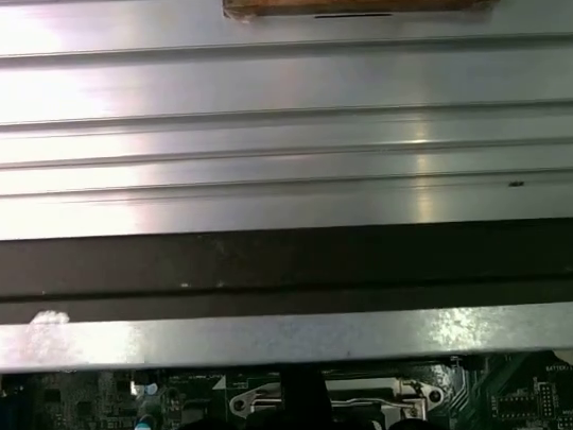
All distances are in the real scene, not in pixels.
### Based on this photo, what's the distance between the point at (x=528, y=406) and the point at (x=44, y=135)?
I'd say 29.2 centimeters.

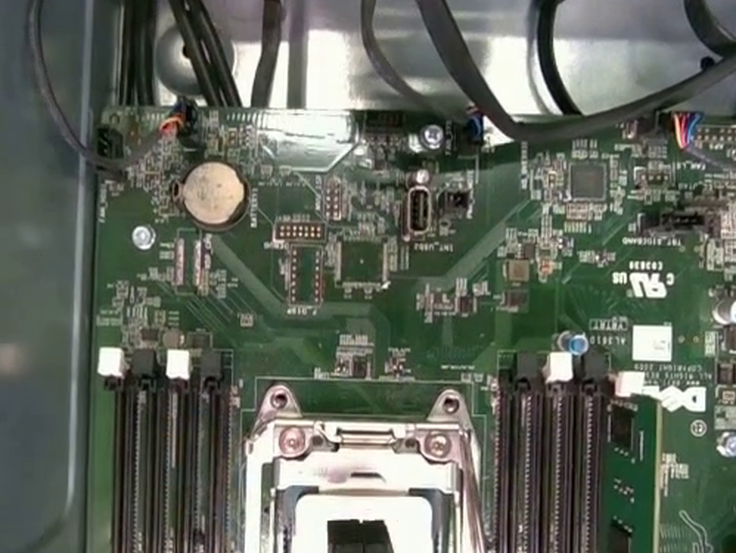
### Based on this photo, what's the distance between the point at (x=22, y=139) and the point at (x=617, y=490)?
I'd say 19.7 centimeters.

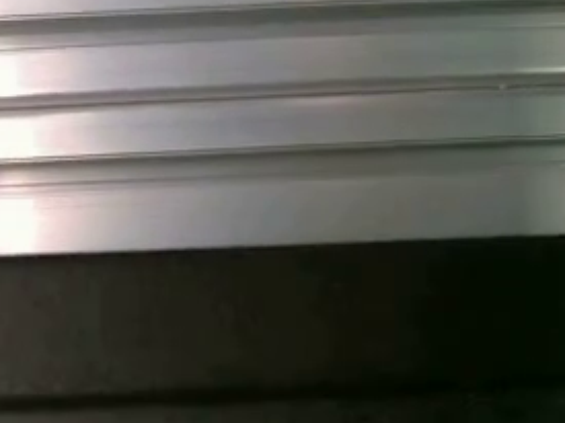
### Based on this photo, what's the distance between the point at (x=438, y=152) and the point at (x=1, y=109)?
I'd say 12.3 centimeters.

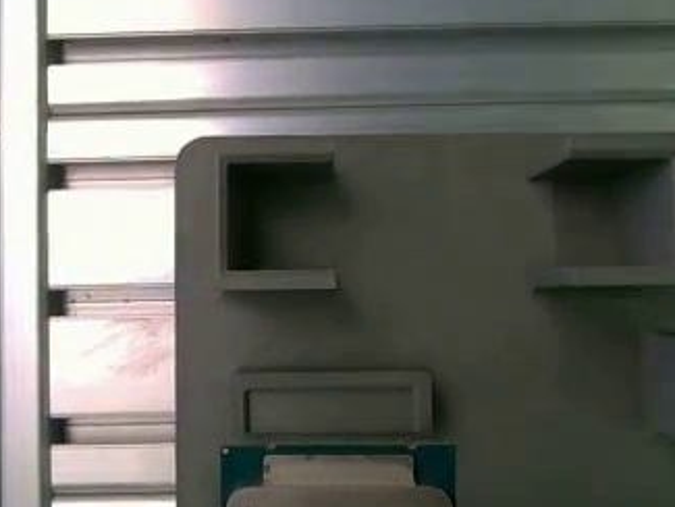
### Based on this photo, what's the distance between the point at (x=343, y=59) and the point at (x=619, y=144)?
I'd say 9.0 centimeters.

